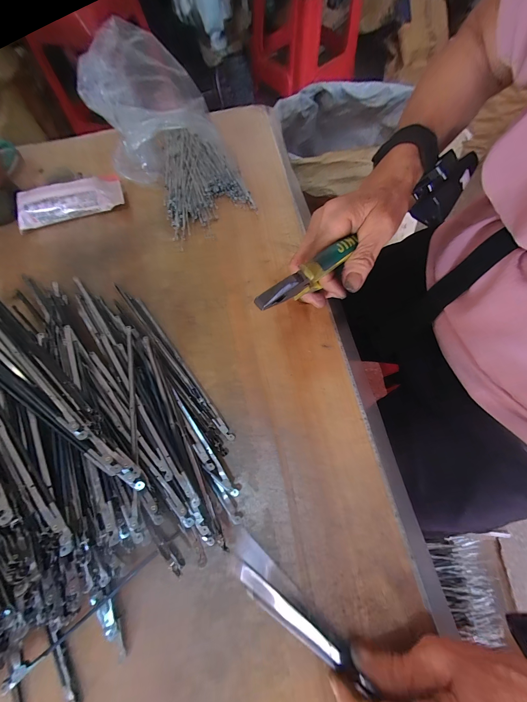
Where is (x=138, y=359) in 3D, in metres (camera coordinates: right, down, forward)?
(-0.127, 0.008, 0.260)

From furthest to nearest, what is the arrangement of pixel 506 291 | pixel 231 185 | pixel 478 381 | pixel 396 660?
pixel 231 185, pixel 478 381, pixel 506 291, pixel 396 660

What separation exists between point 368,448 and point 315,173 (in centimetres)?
44.6

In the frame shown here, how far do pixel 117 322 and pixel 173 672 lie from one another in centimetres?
30.1

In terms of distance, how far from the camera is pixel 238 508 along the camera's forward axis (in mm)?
226

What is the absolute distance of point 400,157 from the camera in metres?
0.239

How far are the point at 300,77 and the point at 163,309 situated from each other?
158.0cm

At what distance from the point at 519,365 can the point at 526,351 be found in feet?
0.049

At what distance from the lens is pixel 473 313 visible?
0.860 feet

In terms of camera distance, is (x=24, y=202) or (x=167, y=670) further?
(x=24, y=202)

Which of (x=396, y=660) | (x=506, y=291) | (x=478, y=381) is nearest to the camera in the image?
(x=396, y=660)

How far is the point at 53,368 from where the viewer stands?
21.7cm

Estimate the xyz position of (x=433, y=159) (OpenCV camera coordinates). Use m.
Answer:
(0.170, -0.191, 0.255)

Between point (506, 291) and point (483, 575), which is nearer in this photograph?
point (506, 291)

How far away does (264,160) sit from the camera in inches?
16.06

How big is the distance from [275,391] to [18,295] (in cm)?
31.1

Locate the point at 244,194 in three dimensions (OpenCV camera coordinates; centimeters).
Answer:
(-2.4, -20.1, 33.0)

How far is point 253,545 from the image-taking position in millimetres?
217

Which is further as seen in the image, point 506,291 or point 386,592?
point 506,291

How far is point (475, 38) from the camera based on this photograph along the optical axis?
0.244 meters

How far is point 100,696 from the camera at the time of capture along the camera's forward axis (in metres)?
0.191

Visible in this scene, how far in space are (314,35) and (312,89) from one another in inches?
39.19

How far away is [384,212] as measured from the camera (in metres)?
0.206
